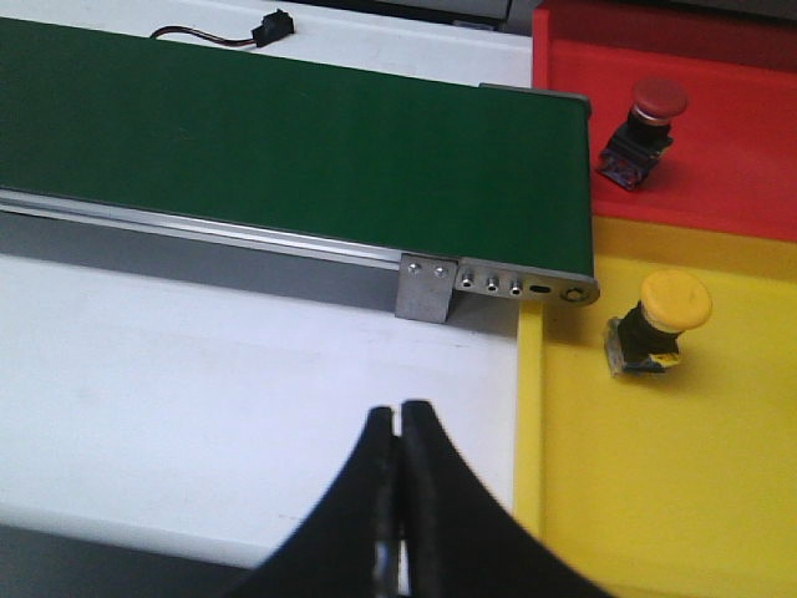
Input: Suppose a camera move to centre the yellow tray at x=656, y=482 is too small. Which side of centre will the yellow tray at x=656, y=482 still be on, left or right?
(A) right (B) left
Output: A
Input: Suppose the gripper picks items starting from the bottom of the frame and working up. Which of the red button at x=660, y=99 or the yellow button at x=676, y=302 does it pick second?
(A) the red button (B) the yellow button
Output: A
Input: Would the yellow button at x=676, y=302 have a bigger row number than the red button at x=660, y=99 in an image array where row 0 is the top?
(A) yes (B) no
Output: A
